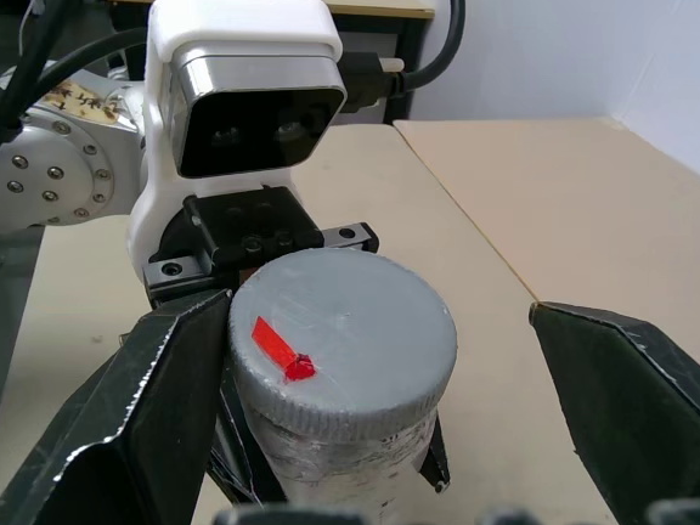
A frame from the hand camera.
What's the distance from my viewpoint to the point at [196, 250]? Answer in cm. Just the number.
14.3

What's the distance from my viewpoint to the point at [438, 158]? Answer in cm. Just the number.
56.5

What's the distance from my viewpoint to the point at [651, 395]? Answer in cm. Just the number.
6.5

